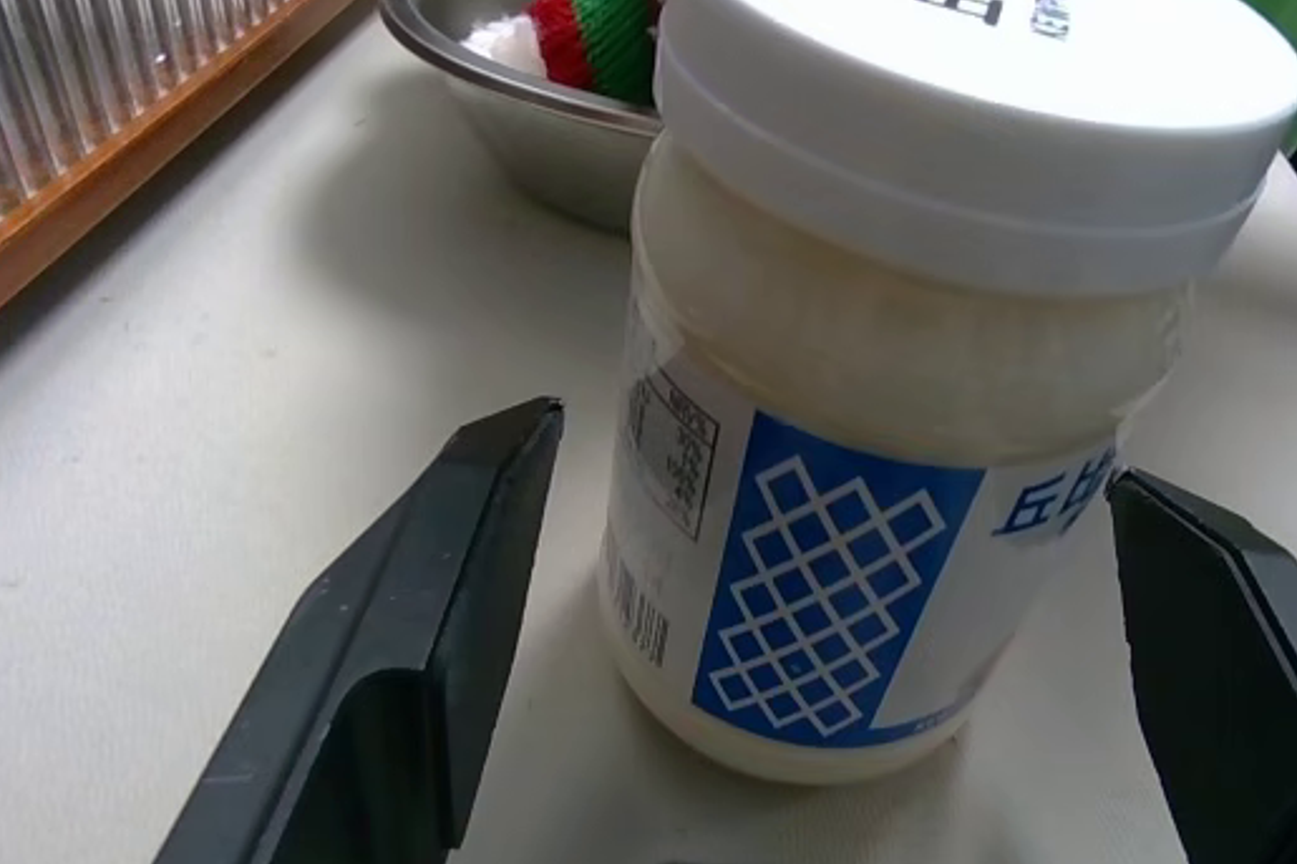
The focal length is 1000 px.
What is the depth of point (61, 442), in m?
0.157
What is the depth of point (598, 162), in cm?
20.3
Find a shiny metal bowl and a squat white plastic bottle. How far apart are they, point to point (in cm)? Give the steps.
Shiny metal bowl: at (567, 147), depth ≈ 20.2 cm
Squat white plastic bottle: at (965, 144), depth ≈ 7.0 cm
Offset in the image plane ≈ 6.4 cm
Depth offset = 20.2 - 7.0 = 13.2 cm
Straight-line distance = √(offset in the image plane² + depth offset²) = √(6.4² + 13.2²) = 14.7 cm
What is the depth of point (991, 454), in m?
0.089
